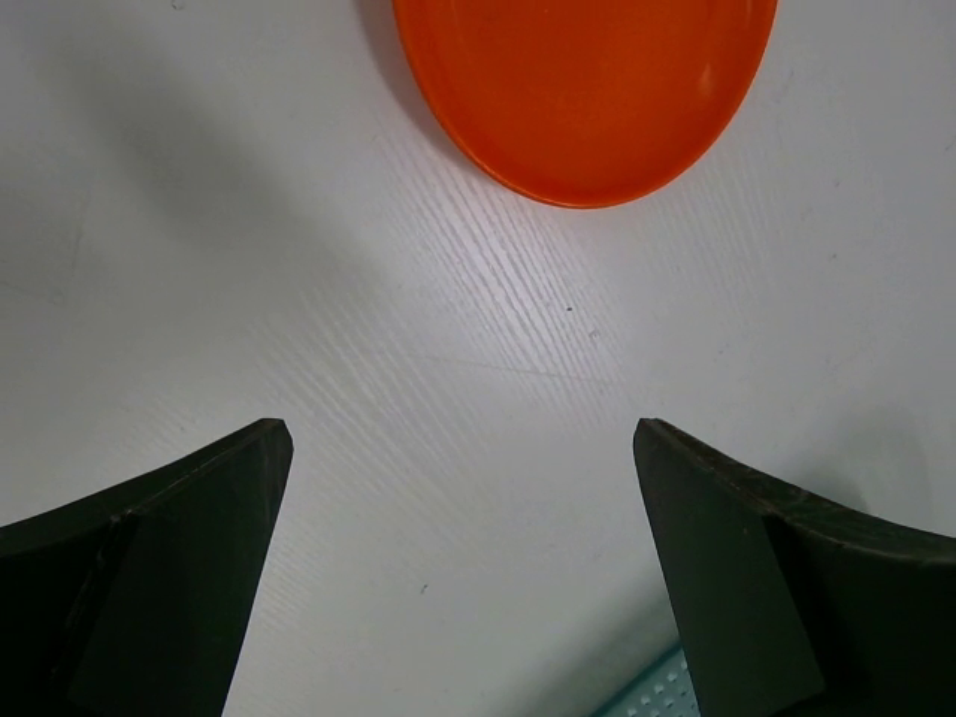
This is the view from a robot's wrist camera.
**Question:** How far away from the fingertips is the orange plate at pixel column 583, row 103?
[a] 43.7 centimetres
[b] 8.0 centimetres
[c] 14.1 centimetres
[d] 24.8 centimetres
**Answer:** c

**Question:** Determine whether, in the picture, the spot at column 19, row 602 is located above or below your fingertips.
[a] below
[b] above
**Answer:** a

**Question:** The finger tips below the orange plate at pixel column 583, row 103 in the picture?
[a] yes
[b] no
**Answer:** a

